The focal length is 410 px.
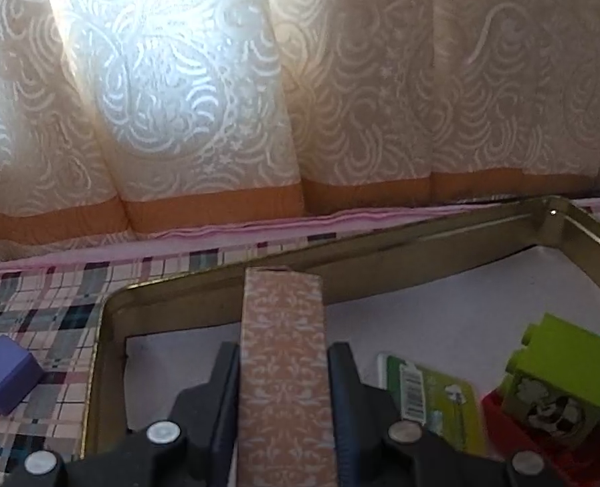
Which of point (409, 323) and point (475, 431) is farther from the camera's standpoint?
point (409, 323)

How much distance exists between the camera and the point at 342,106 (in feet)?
0.93

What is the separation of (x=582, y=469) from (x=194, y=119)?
294 mm

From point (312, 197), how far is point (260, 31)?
0.14 m

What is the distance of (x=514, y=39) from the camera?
253 mm

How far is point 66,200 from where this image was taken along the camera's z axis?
11.41 inches

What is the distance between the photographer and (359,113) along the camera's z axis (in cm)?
28.5

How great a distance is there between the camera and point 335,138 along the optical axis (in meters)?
0.30

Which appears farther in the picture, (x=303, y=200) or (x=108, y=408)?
(x=303, y=200)

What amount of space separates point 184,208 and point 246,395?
234 mm

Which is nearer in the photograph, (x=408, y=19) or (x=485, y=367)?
(x=485, y=367)

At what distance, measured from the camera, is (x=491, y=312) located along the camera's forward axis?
21.5cm

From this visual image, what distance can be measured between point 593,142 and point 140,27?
407 mm

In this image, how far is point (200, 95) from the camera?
0.26 meters

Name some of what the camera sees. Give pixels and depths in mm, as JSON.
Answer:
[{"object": "red brick", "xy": [544, 437], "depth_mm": 124}, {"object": "gold-rimmed tray", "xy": [363, 257], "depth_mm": 221}, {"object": "green card", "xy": [430, 397], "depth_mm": 135}, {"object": "long peach patterned box", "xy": [286, 397], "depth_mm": 103}, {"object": "purple cube", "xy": [3, 374], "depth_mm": 174}, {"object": "lime-green toy brick", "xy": [560, 381], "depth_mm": 114}]

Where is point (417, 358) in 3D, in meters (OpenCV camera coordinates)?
(0.060, 0.058, 0.196)

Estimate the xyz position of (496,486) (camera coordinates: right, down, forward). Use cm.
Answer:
(3.9, 4.7, 6.3)

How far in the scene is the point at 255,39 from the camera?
9.42 inches
